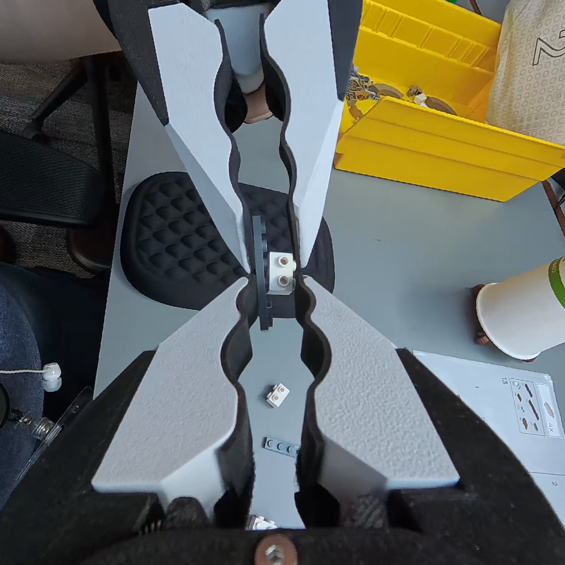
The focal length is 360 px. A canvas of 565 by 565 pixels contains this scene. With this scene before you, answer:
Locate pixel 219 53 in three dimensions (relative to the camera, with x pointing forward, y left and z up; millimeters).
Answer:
(139, 23, 84)

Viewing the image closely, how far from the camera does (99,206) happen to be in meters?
0.36

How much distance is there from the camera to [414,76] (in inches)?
20.92

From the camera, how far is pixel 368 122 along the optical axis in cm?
35.2

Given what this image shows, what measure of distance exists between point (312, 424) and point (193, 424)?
25 mm

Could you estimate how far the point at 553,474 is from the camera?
324 mm

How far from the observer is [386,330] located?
34.1cm

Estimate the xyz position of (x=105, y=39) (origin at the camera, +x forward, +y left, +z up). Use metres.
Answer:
(0.252, 0.118, 0.160)

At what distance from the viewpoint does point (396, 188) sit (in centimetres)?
44.1

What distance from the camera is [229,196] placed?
0.14m

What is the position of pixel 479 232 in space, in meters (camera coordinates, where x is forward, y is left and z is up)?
(0.457, -0.250, 0.060)

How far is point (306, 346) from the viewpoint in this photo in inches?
4.17

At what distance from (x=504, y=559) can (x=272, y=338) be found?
0.825 ft

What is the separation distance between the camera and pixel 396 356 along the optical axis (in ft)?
0.30

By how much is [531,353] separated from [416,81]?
0.41 metres
